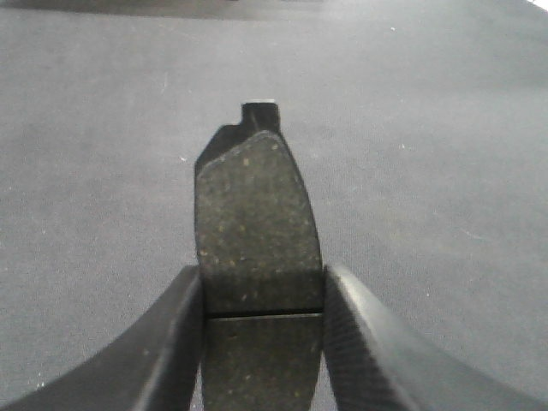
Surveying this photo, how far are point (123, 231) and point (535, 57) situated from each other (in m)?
0.829

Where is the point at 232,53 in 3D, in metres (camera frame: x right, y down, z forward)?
(-0.054, -0.226, 0.719)

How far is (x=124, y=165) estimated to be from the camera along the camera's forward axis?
1.561ft

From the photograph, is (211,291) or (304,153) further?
(304,153)

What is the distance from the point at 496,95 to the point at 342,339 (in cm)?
70.2

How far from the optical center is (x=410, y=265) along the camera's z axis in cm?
40.0

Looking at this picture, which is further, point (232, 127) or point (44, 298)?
point (44, 298)

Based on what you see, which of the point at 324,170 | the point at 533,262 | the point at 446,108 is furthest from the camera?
the point at 446,108

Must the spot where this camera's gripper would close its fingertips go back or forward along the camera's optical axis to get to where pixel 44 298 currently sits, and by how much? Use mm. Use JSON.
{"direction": "forward", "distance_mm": 225}

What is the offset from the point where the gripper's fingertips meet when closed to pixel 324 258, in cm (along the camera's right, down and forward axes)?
(5.7, 3.8, 27.8)

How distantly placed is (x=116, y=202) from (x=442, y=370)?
40.3 centimetres

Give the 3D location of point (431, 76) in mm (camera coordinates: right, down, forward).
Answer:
(281, -184, 712)

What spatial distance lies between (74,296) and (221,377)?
0.274m

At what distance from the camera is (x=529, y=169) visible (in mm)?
534

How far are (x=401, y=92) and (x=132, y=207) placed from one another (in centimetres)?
44.8

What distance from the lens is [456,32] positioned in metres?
0.881

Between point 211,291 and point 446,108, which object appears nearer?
point 211,291

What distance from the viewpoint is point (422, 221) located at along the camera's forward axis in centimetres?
44.8

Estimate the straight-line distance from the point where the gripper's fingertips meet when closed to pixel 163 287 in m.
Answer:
0.261

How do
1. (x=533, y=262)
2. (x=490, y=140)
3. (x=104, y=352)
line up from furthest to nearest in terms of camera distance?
1. (x=490, y=140)
2. (x=533, y=262)
3. (x=104, y=352)

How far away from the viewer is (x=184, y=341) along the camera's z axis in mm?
89

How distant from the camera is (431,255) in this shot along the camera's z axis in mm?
413

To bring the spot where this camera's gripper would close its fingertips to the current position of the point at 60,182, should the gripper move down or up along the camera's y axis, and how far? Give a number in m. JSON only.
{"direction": "up", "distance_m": 0.034}

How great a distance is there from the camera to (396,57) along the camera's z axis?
0.759m

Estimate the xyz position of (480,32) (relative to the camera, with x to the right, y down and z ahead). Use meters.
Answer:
(0.455, -0.322, 0.894)

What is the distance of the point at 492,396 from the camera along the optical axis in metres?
0.063
